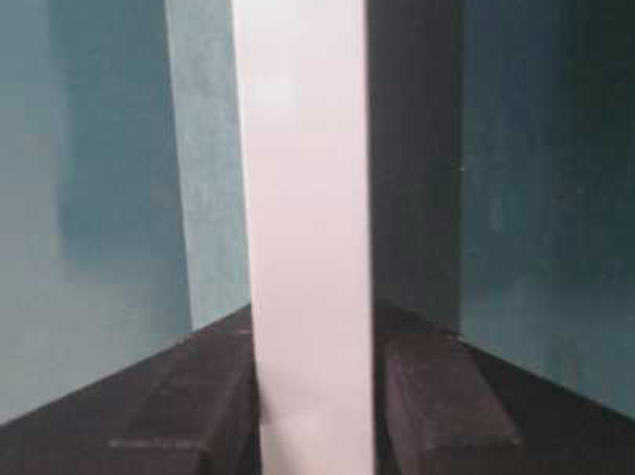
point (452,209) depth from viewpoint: 16.6 cm
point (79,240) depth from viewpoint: 16.9 cm
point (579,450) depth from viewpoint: 8.8 cm
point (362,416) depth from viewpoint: 12.6 cm
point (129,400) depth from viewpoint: 10.2 cm
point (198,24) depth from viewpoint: 15.5 cm
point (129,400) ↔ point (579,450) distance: 4.4 cm
